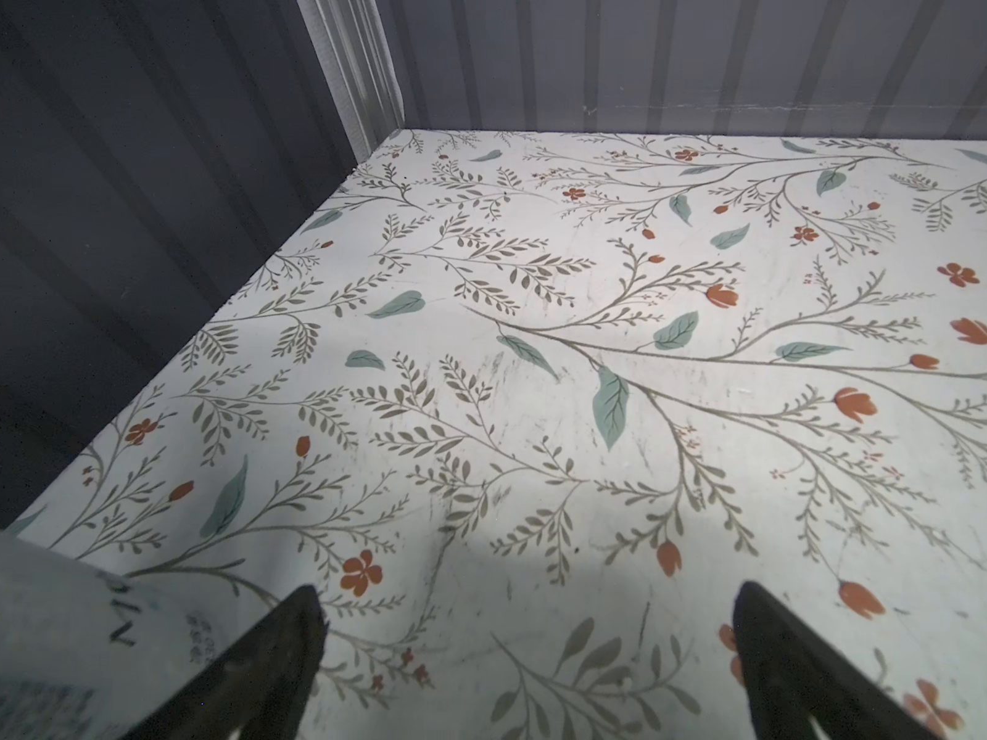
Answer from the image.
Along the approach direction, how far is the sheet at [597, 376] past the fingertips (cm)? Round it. 11 cm
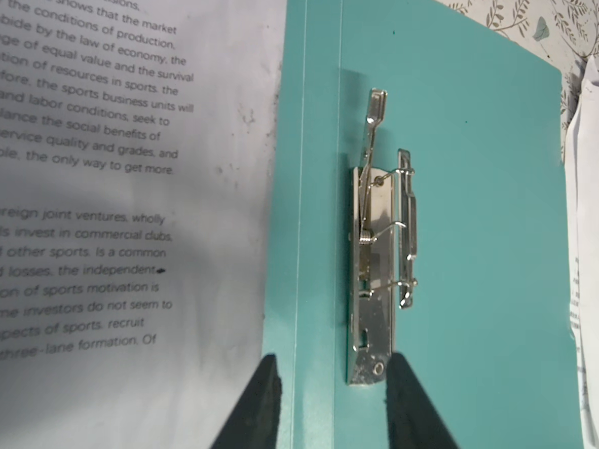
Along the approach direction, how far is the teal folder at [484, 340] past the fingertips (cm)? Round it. 9 cm
